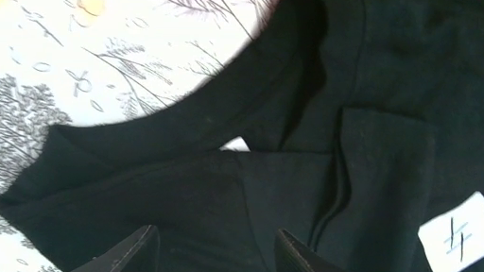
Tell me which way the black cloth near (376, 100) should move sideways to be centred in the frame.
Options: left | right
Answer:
left
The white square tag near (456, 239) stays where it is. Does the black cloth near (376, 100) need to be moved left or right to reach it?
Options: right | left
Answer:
right
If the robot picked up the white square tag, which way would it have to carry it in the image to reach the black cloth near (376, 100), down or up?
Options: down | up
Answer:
up
